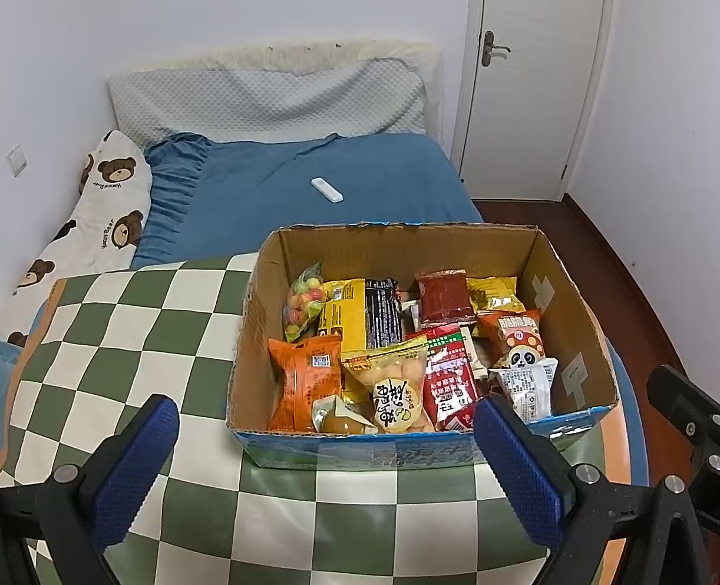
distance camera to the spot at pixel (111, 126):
48.8in
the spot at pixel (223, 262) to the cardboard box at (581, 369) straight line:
19.0in
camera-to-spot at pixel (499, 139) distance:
69.0in
